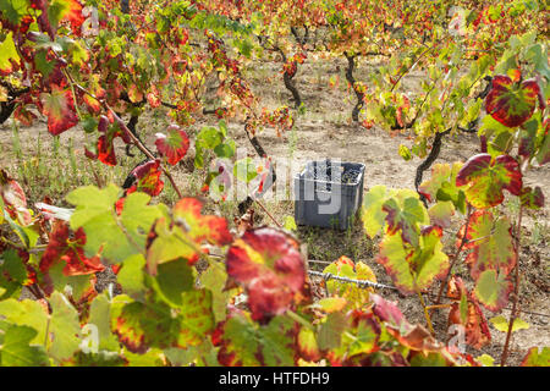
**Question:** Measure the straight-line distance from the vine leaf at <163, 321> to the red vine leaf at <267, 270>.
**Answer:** 183 mm.

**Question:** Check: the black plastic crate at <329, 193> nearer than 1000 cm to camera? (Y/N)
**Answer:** Y.

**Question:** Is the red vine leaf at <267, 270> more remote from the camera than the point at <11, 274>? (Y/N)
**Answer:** N.

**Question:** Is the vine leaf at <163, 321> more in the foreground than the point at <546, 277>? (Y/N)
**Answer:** Y.

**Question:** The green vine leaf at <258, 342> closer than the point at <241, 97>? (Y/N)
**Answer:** Y.

